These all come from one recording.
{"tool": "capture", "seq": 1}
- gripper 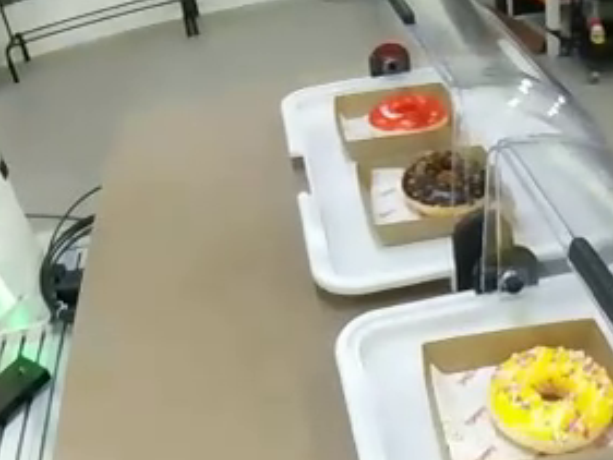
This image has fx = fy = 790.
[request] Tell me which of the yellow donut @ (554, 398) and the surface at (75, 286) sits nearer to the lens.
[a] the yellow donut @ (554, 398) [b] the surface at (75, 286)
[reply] a
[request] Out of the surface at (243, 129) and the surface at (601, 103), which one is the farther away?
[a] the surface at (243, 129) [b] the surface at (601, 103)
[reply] b
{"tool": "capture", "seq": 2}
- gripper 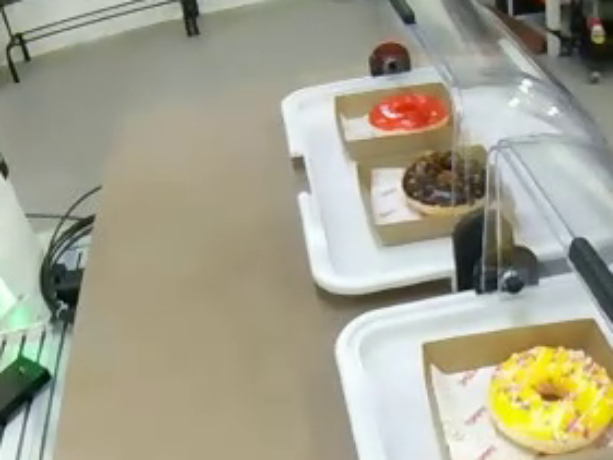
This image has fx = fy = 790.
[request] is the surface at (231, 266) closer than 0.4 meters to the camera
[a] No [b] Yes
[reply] a
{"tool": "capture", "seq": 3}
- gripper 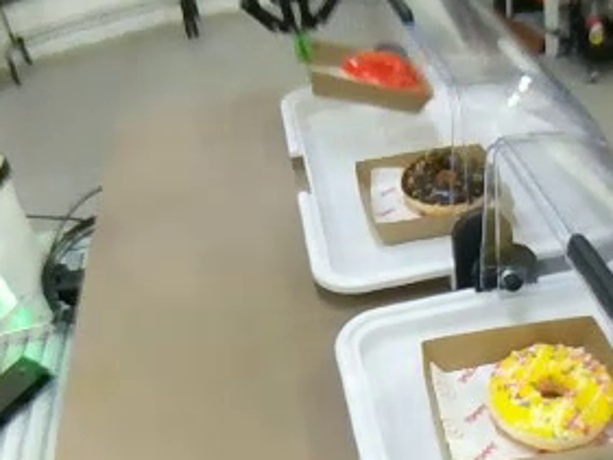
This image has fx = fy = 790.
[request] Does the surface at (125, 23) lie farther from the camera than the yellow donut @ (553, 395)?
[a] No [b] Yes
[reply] b
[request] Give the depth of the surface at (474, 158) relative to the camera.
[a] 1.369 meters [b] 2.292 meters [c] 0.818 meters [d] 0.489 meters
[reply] c
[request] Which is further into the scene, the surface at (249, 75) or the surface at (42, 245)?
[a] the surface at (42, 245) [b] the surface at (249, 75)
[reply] b
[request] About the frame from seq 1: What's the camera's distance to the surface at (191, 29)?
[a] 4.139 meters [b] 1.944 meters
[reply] a
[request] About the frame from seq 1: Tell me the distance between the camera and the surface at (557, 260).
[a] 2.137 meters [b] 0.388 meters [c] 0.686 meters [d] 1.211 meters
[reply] c
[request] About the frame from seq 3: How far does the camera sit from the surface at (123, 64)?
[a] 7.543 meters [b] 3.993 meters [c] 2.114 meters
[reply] b
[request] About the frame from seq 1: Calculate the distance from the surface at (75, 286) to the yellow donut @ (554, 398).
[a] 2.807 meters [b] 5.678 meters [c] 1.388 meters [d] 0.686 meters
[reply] d
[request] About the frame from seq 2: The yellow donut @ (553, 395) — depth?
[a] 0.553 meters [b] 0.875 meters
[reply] a
